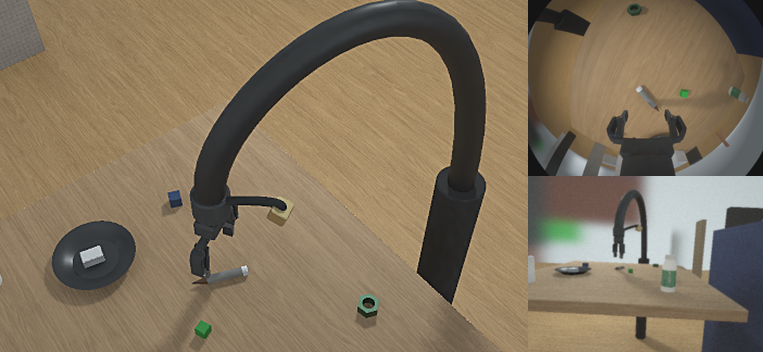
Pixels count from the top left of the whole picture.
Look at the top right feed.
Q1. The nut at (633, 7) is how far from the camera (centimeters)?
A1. I'd say 13.5 cm.

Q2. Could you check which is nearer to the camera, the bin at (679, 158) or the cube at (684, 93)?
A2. I'd say the cube.

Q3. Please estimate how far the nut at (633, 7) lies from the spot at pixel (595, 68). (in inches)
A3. Best guess: 7.8 in.

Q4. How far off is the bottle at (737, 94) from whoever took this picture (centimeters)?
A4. Approximately 18.3 cm.

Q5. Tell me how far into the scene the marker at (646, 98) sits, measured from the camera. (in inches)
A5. Around 8.3 in.

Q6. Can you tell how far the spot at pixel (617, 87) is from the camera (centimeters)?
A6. I'd estimate 21.4 cm.

